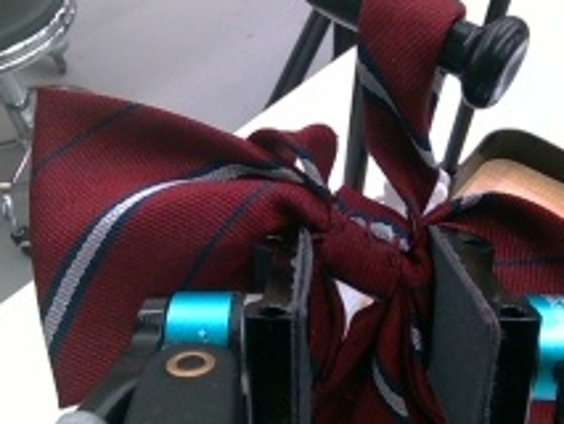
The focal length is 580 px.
1. If you measured from the camera, would the spot at pixel 467,404 or the spot at pixel 345,374 be closer?
The spot at pixel 467,404
2. If you measured from the camera, would the spot at pixel 276,1 or the spot at pixel 395,253 be closer?
The spot at pixel 395,253
3. If you measured from the camera, would the spot at pixel 493,41 or the spot at pixel 467,178 be closer?
The spot at pixel 493,41
4. How far away does the spot at pixel 252,324 sit from the point where this was shot? (Unit: centimeters)
7.4 cm
